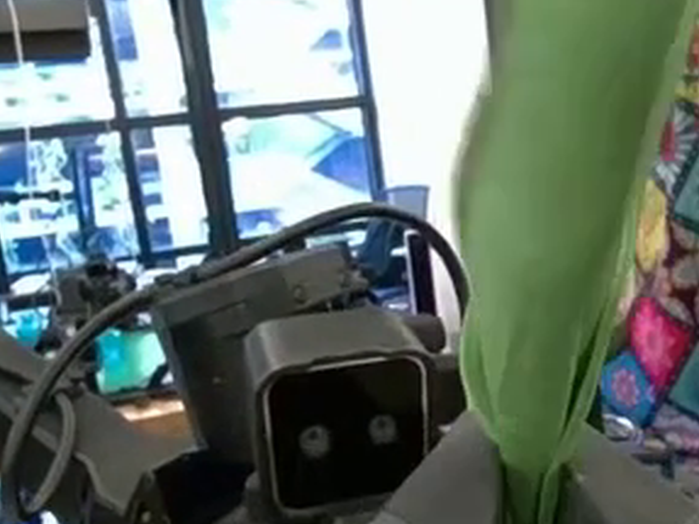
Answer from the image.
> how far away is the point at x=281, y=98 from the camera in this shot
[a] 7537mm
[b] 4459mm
b
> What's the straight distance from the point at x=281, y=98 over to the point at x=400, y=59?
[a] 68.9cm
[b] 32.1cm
a
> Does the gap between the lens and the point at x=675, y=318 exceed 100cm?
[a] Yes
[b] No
a
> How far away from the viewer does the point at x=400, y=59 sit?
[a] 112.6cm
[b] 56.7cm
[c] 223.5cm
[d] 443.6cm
d
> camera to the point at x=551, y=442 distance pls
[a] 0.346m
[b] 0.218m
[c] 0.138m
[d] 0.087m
d
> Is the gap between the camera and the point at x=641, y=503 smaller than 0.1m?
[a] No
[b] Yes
b
